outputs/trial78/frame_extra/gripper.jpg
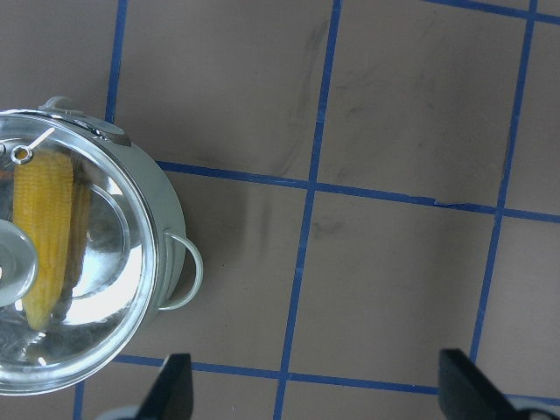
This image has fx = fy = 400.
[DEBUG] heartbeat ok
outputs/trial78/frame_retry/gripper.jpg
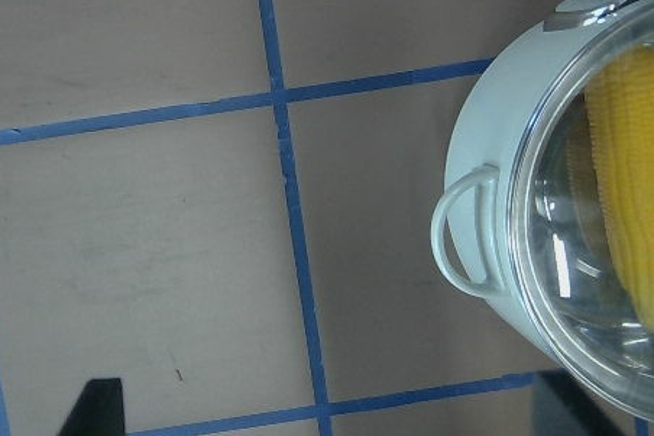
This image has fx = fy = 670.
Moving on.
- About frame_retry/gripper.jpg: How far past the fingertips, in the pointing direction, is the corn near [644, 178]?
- 24 centimeters
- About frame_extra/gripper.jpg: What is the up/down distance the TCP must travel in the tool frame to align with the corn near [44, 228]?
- up: 2 centimeters
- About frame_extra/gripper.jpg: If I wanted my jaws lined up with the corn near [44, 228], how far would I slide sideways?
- left: 24 centimeters
